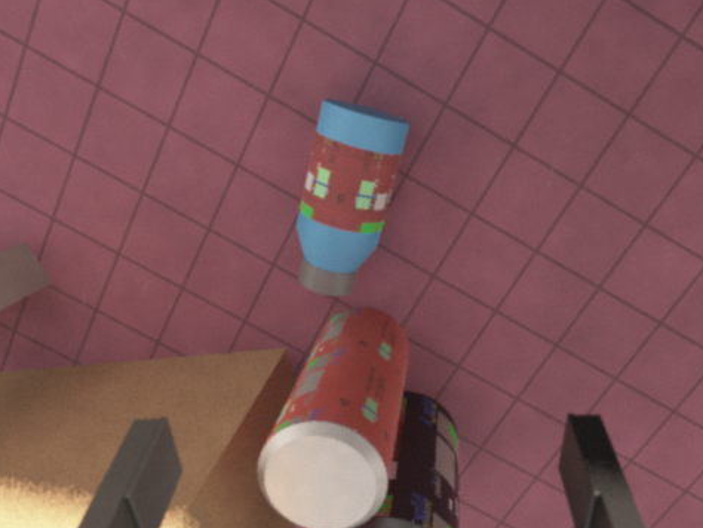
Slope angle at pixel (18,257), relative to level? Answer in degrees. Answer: 90 degrees
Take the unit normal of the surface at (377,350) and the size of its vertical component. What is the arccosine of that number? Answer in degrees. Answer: 90 degrees
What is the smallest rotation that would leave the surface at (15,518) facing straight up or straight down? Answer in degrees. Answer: 90 degrees
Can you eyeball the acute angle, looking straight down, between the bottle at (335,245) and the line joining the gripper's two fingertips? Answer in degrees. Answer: 74 degrees
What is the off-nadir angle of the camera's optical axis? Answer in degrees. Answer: 19 degrees
